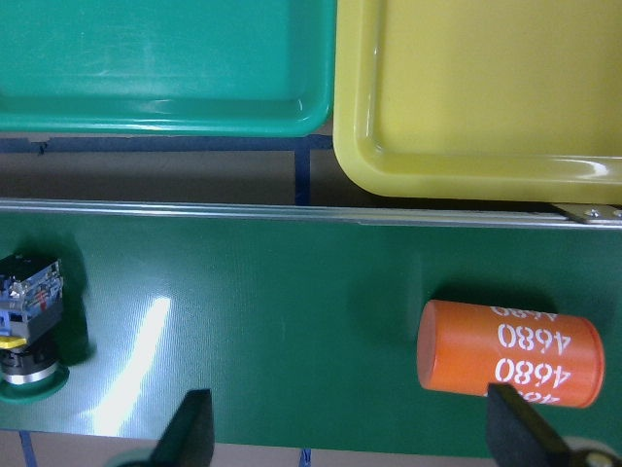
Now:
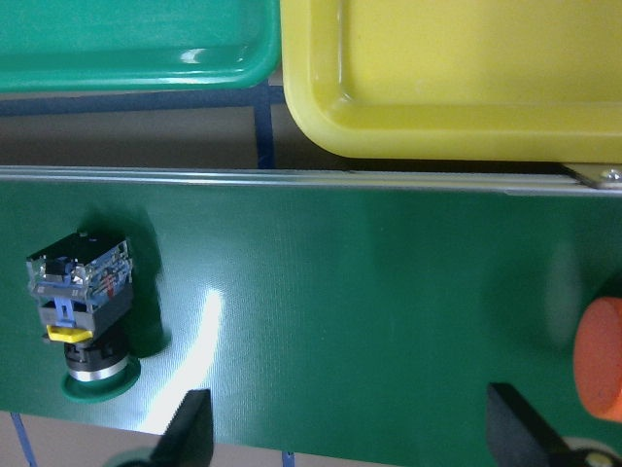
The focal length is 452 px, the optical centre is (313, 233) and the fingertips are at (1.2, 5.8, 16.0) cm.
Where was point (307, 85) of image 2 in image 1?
[352, 136]
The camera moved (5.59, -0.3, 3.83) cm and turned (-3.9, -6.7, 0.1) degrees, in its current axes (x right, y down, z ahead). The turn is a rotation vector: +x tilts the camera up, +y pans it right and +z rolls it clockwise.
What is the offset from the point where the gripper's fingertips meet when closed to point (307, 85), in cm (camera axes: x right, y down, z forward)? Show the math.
Match in image 1: (352, 136)
Lens distortion: small
With the camera's turn undone = (352, 136) rotated by (3.9, 6.7, -0.1) degrees = (407, 101)
Shift in x = 407 - 307 = 100 px
Pixels from centre = 407 - 313 = 94 px
Depth = (focal length × move right - pixels from centre × move ahead) / shift = (452 × 5.59 - 94 × 3.83) / 100 = (2526.68 - 360.02) / 100 = 2166.66 / 100 = 21.7 cm
Right of the camera = (x - centre x) × depth / focal length = (307 - 313) × 21.7 / 452 = -0.3 cm
Down from the camera = (y - centre y) × depth / focal length = (85 - 233) × 21.7 / 452 = -7.1 cm
Offset = (right, down, depth) - fingertips = (-0.3, -7.1, 21.7) - (1.2, 5.8, 16.0) = (-1.5, -12.9, 5.7) cm
If I closed now, would that point be between the fingertips? no
